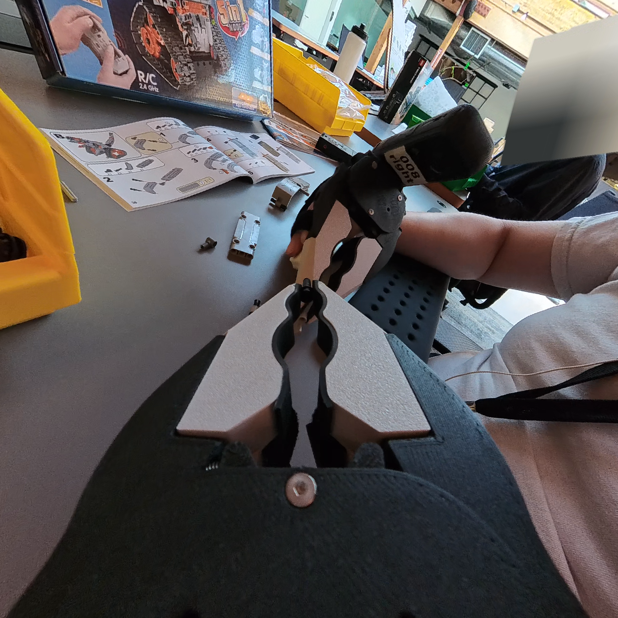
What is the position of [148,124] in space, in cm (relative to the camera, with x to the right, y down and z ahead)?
(-19.4, -22.4, 31.4)

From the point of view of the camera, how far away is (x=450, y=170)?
192mm

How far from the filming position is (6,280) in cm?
11.2

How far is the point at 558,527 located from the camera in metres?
0.16

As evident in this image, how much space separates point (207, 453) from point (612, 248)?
409 millimetres

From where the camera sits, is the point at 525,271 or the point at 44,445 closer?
the point at 44,445

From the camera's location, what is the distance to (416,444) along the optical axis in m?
0.06

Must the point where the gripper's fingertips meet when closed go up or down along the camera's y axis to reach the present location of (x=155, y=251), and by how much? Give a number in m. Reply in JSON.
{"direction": "up", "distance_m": 0.034}

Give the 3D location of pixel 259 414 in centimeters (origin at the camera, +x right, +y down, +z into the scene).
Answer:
(-1.3, 2.8, 6.8)

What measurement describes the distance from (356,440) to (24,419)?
6.30 inches

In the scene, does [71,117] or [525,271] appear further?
[525,271]

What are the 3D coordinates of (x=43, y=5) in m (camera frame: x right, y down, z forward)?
(-0.253, -0.289, 0.247)

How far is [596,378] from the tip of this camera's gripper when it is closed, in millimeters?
219

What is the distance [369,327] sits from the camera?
0.324ft

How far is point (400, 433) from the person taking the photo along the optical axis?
0.06 metres

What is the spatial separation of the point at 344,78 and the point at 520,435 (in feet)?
4.13

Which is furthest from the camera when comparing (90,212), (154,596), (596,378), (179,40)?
(179,40)

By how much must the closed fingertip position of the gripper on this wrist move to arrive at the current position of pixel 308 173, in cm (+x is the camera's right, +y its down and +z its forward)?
(0.0, -23.6, 32.5)

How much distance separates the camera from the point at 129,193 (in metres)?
0.25

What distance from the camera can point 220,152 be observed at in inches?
13.43

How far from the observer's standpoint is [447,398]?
0.07m

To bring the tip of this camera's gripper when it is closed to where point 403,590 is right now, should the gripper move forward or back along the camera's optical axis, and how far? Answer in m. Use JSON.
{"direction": "back", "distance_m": 0.114}

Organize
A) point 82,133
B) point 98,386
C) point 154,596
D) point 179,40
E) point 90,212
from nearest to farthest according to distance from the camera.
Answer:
point 154,596 < point 98,386 < point 90,212 < point 82,133 < point 179,40

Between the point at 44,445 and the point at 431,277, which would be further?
the point at 431,277

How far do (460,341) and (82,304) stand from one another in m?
0.59

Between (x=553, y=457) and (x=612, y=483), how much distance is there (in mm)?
29

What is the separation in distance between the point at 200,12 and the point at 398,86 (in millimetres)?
1221
